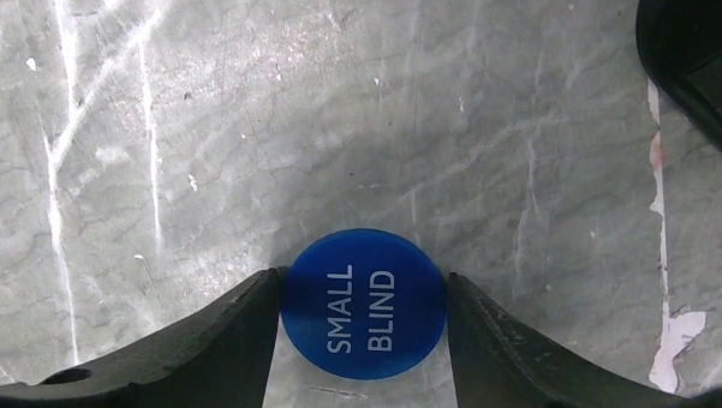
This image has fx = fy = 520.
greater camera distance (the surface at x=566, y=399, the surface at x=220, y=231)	The surface at x=220, y=231
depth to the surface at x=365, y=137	5.5 in
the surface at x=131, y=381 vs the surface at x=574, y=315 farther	The surface at x=574, y=315
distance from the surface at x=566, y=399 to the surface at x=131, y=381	2.3 in
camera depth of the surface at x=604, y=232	5.6 in
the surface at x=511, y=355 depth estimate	3.3 in
